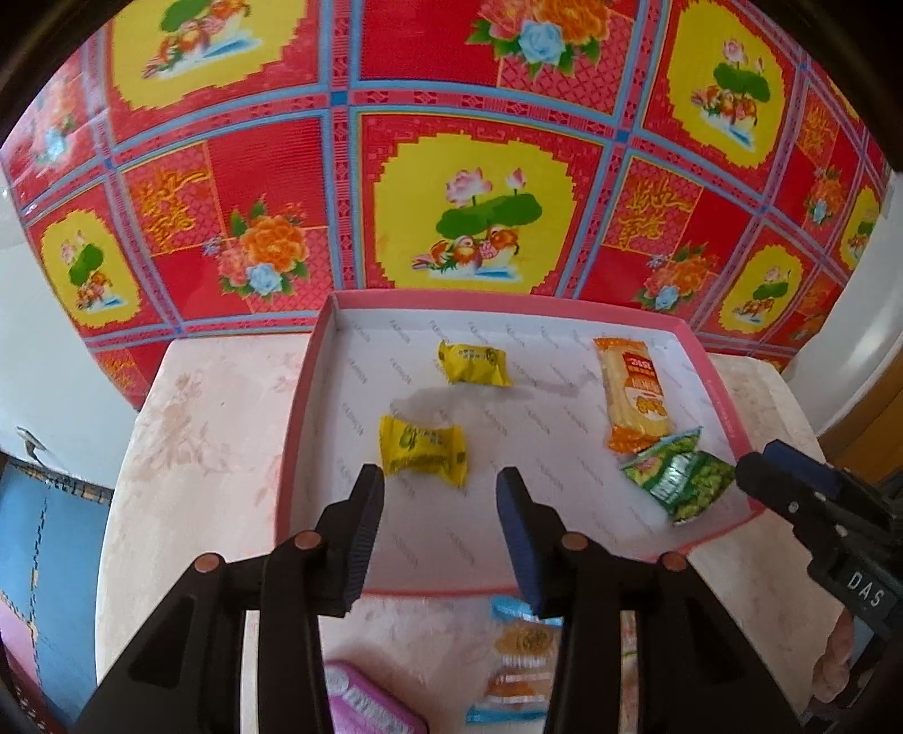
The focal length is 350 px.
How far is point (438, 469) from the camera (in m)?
0.169
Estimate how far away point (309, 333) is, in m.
0.230
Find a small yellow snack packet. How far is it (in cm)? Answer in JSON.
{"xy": [406, 447], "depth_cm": 16.3}
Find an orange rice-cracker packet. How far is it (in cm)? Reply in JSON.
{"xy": [638, 414], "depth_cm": 18.1}
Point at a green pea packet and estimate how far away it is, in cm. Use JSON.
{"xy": [684, 477], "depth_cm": 15.0}
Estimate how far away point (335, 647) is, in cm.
11.6
